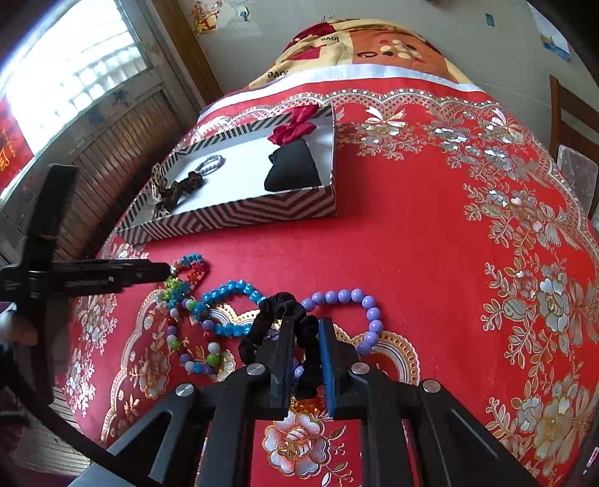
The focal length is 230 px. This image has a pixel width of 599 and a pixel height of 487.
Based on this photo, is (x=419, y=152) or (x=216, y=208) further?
(x=419, y=152)

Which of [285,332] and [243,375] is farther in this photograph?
[285,332]

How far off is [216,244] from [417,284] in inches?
7.74

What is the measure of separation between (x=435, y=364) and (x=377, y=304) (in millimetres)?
60

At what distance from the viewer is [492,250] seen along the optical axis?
0.481 ft

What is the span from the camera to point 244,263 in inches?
8.24

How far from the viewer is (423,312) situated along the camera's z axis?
0.141 metres

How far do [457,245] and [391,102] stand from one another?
31.1cm

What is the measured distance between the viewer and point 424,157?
0.754 ft

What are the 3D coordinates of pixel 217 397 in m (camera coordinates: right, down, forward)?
(-0.029, 0.045, 0.067)

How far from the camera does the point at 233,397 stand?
0.207 ft

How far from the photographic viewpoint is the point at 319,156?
0.276 m

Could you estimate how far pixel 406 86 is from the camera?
29.8cm

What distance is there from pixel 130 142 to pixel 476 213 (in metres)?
0.800

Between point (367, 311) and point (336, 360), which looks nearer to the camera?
point (336, 360)

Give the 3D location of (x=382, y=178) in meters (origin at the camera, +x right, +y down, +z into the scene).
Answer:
(0.087, -0.094, 0.225)

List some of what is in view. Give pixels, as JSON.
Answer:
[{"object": "lilac bead bracelet", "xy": [352, 307]}, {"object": "black fabric scrunchie", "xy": [285, 311]}, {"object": "blue bead bracelet", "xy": [232, 300]}]

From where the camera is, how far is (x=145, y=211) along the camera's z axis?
1.068ft
